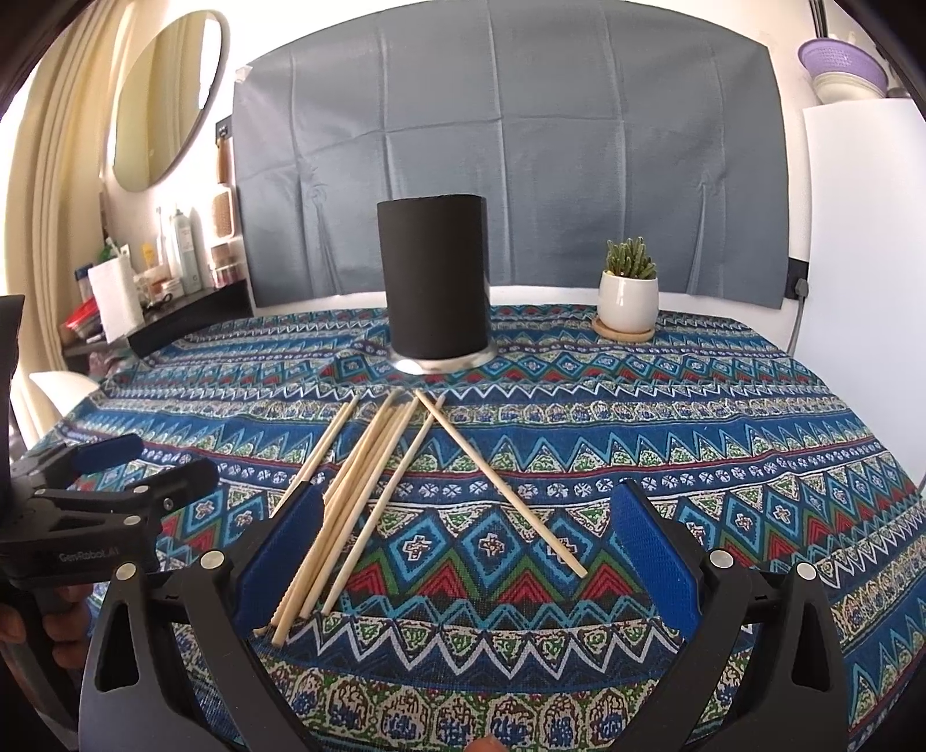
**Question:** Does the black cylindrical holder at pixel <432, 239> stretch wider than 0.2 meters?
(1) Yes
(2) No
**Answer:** (2)

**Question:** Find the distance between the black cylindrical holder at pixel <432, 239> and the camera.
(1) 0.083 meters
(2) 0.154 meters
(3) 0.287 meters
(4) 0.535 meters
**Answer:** (3)

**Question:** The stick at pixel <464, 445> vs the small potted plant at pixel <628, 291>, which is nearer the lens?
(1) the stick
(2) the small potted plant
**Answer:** (1)

